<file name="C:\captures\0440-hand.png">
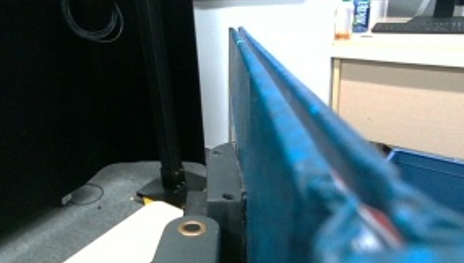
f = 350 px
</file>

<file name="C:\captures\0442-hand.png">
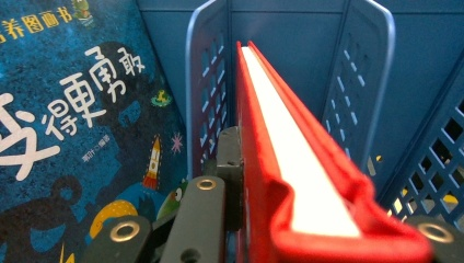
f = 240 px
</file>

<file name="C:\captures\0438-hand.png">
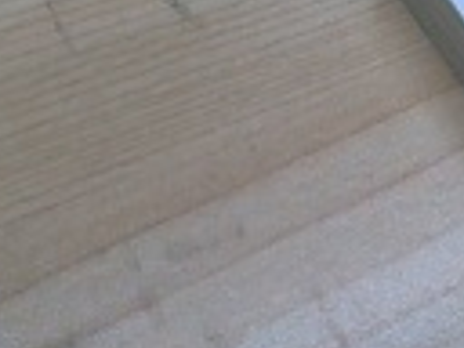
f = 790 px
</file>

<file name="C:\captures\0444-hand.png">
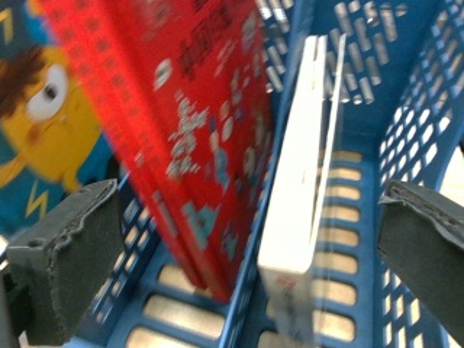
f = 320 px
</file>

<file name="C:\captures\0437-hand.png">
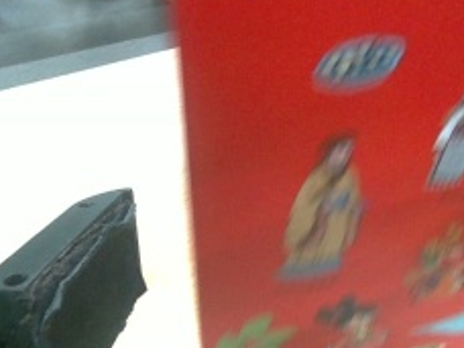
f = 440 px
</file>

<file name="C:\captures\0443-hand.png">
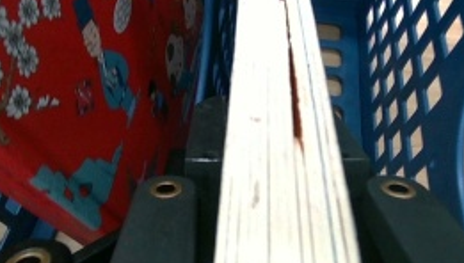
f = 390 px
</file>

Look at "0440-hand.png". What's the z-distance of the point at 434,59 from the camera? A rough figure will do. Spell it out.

four feet

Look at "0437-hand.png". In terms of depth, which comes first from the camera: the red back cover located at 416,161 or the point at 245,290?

the red back cover located at 416,161

